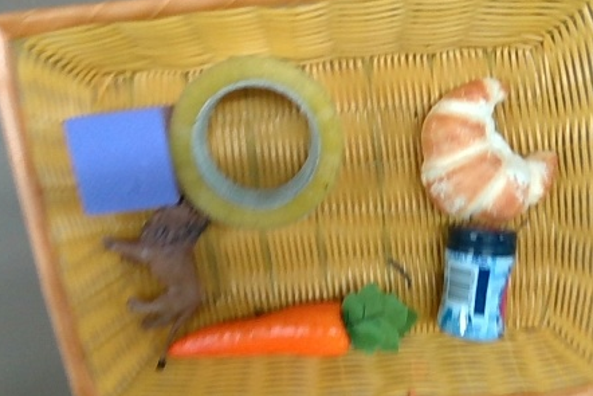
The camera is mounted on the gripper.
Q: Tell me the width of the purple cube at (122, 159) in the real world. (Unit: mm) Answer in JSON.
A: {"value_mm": 62}
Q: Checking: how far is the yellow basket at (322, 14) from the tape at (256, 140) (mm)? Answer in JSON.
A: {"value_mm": 102}
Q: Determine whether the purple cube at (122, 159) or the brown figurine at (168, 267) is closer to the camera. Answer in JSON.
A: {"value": "purple cube"}
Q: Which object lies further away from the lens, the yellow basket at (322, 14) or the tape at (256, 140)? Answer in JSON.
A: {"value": "tape"}
